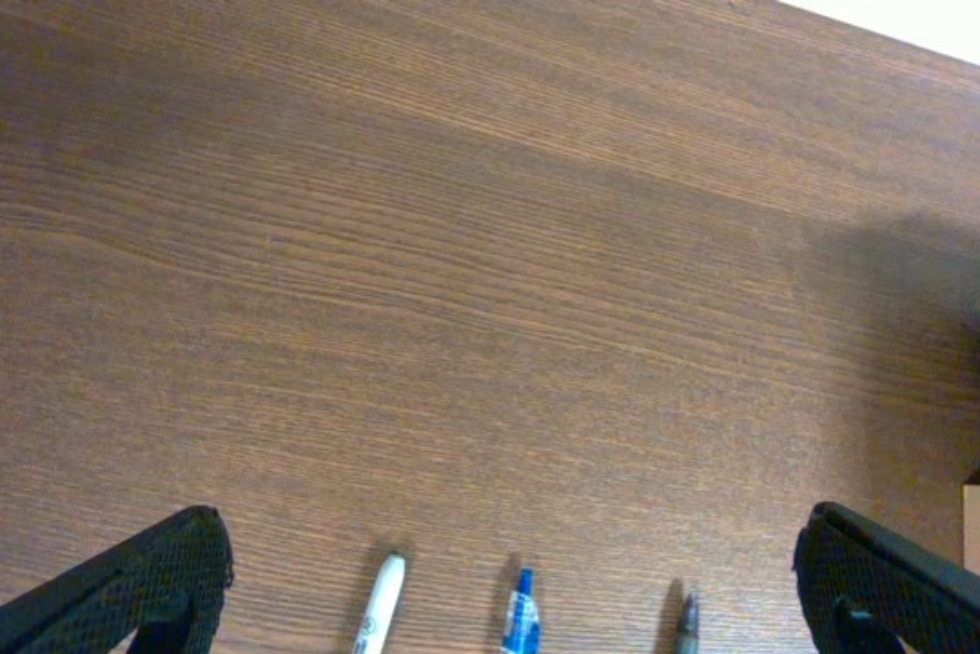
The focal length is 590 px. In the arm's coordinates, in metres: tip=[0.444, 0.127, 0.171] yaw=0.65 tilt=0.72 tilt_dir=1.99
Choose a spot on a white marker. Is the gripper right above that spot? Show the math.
White marker: at (389, 580)
Going straight down, the gripper lands at: (441, 495)
Error right in the image ≈ -0.021 m
Error up in the image ≈ -0.034 m
Image right, in the arm's axes = (cos(yaw), sin(yaw)) = (cos(0.65), sin(0.65)) = (0.796, 0.605)
Image up, in the arm's axes = (-sin(yaw), cos(yaw)) = (-0.605, 0.796)
Move = error right × image right + error up × image up = -0.021 × (0.796, 0.605) + (-0.034) × (-0.605, 0.796) = (0.004, -0.040) m
Goal = tip + move = (0.444, 0.127) + (0.004, -0.040) = (0.448, 0.087) m
Length of the move = √(0.004² + (-0.040)²) = 0.040 m
Lined up (within 0.02 m)? 0.040 ≥ 0.02, so no
